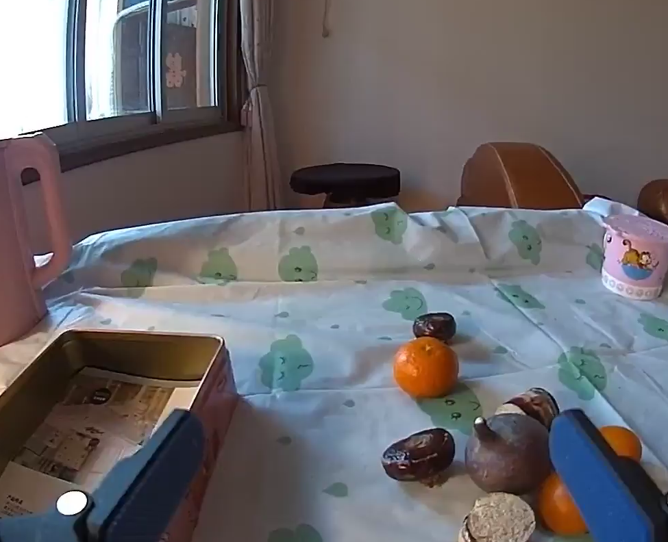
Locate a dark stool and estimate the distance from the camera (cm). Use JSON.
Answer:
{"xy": [347, 182], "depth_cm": 208.9}

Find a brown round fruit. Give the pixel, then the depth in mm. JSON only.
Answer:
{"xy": [508, 452], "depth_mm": 180}

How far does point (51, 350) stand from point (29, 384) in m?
0.04

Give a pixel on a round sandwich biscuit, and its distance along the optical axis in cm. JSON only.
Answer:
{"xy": [496, 531], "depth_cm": 14.8}

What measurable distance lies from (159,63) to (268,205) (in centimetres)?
108.7

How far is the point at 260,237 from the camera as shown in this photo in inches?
19.21

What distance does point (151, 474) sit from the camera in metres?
0.08

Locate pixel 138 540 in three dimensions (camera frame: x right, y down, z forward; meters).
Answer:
(-0.042, 0.054, 0.067)

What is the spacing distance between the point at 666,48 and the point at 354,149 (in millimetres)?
2235

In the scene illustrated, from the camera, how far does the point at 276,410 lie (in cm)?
27.3

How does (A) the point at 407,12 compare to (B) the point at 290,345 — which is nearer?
(B) the point at 290,345

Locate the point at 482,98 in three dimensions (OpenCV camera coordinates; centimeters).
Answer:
(87.1, -105.8, 226.3)

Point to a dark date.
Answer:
[434, 327]

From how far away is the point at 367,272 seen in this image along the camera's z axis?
0.47 m

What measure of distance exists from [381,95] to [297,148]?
640mm

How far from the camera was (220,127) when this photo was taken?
212.5cm

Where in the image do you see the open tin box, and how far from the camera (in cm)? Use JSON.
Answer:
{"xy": [142, 339], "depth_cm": 29.1}

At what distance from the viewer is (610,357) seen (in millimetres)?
302

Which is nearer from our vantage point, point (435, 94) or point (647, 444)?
point (647, 444)

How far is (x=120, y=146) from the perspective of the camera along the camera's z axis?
4.666 feet

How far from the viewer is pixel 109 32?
4.426 ft

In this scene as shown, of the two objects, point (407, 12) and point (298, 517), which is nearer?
point (298, 517)
